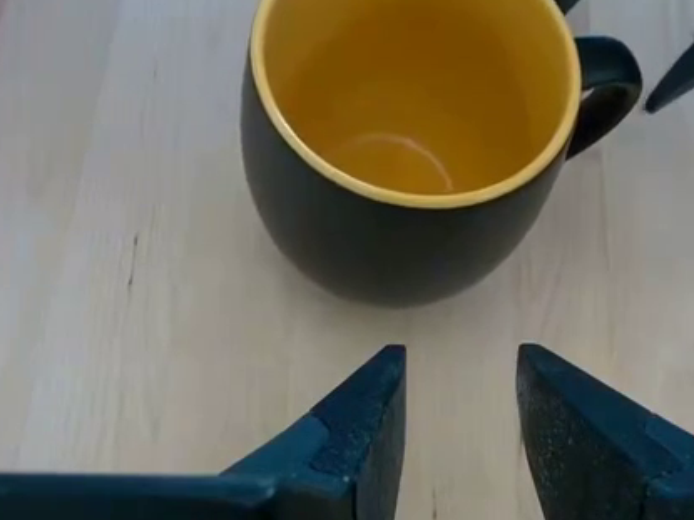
At what distance from the camera does the spot at (104, 251) appear? A rough figure will do.
226 mm

Quick one: depth of the spot at (0, 224)? A rough figure will do.
227 mm

Estimate the distance from the camera to the spot at (629, 351). A rough figure will do.
225 mm

